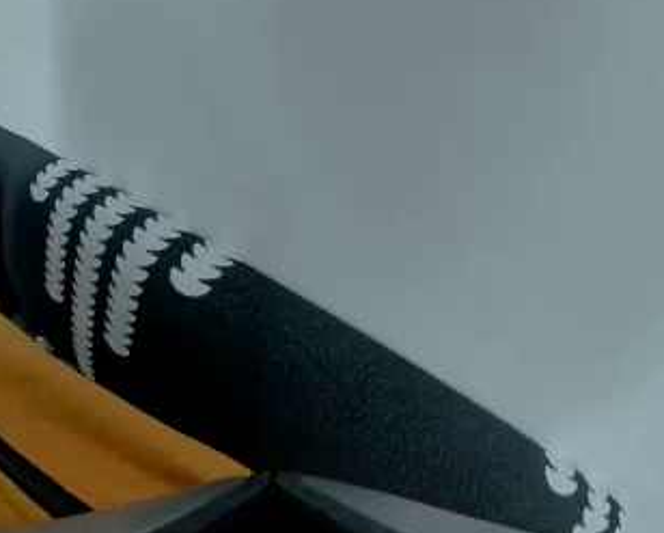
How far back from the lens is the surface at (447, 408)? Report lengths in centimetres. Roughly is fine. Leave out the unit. 26
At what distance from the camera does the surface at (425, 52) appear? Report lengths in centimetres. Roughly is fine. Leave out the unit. 18
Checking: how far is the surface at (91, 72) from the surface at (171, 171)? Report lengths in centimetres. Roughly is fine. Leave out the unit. 15
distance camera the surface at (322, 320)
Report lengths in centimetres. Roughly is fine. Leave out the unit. 29
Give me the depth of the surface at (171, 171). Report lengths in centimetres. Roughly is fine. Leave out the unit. 30
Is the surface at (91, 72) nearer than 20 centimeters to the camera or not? No
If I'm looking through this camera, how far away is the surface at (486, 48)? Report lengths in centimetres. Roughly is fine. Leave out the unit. 17
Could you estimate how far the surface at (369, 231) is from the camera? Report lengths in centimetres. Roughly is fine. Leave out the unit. 25
